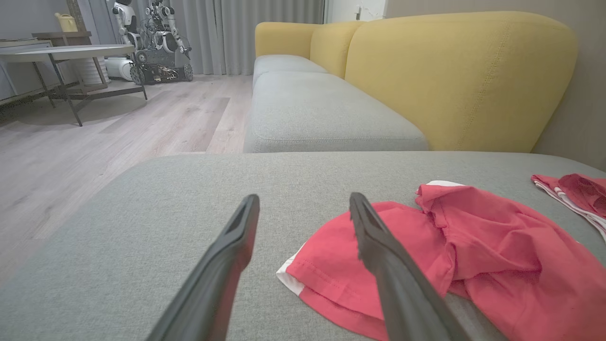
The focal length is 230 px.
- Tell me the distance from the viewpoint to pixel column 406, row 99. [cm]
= 87.8
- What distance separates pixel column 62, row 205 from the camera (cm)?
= 84.5
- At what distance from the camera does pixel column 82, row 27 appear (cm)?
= 222.0
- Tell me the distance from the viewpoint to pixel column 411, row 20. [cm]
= 91.3
